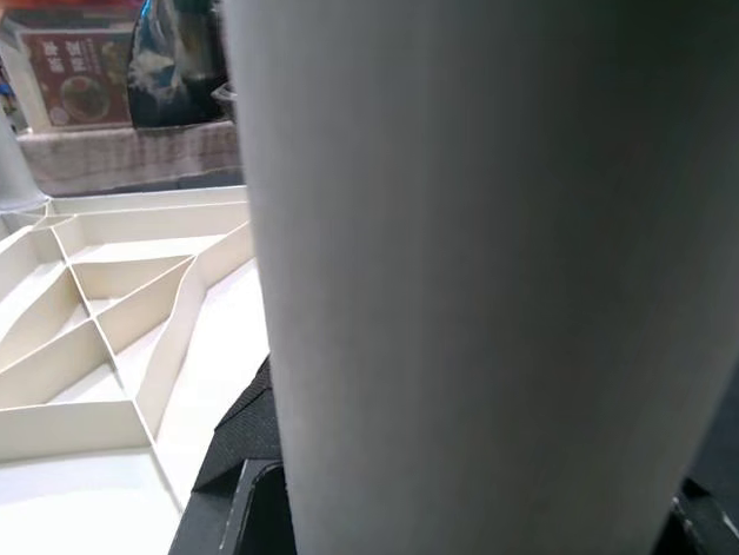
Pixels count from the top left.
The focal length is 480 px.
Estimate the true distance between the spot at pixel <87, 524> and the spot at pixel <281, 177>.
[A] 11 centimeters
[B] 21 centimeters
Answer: B
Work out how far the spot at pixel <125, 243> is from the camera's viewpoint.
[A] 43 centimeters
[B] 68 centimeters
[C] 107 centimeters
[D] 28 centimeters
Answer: A
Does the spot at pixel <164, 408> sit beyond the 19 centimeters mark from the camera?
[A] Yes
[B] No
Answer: A
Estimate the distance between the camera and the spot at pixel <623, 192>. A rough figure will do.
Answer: 4 centimeters
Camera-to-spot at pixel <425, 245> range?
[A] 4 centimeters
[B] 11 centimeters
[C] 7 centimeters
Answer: A
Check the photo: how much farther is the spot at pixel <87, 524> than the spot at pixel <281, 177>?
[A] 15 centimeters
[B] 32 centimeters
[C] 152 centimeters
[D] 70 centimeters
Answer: A
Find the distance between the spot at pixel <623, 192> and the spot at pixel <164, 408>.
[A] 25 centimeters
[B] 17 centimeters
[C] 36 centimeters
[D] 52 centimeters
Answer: A
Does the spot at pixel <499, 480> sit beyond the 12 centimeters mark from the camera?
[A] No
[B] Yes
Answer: A
